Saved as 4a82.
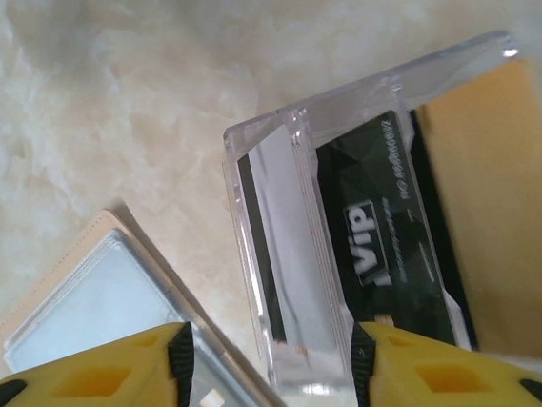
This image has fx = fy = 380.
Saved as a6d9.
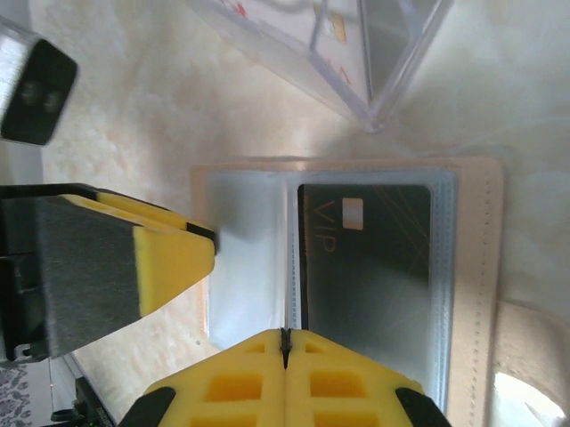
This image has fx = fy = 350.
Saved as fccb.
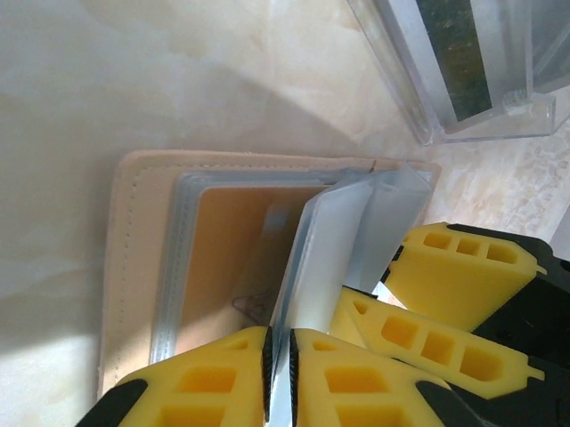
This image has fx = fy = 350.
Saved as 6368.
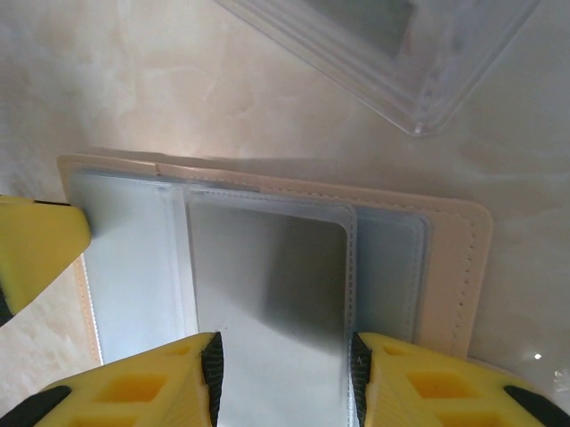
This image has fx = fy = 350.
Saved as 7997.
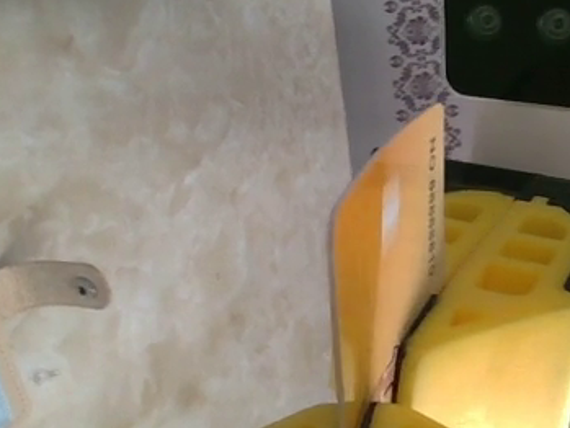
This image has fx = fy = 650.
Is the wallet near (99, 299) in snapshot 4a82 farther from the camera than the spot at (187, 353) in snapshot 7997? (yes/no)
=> No
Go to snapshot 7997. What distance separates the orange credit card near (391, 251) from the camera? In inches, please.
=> Around 3.5in
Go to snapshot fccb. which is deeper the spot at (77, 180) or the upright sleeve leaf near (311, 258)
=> The upright sleeve leaf near (311, 258)
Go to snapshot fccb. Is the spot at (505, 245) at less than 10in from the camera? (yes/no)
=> Yes
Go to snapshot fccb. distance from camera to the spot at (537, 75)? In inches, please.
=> Around 5.0in
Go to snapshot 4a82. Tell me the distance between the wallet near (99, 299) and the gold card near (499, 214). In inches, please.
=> Around 7.6in
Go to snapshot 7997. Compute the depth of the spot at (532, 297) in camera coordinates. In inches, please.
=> Around 4.3in
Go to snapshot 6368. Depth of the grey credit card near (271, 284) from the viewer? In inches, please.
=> Around 4.5in
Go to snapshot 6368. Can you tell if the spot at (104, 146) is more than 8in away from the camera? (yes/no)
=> No
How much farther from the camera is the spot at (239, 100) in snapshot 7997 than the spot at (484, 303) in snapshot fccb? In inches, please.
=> 12.8in
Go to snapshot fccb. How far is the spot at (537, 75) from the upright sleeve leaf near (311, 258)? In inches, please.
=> Around 4.4in
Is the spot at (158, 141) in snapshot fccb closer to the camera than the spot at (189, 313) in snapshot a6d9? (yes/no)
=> Yes
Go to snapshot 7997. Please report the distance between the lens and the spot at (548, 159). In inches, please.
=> Around 6.8in
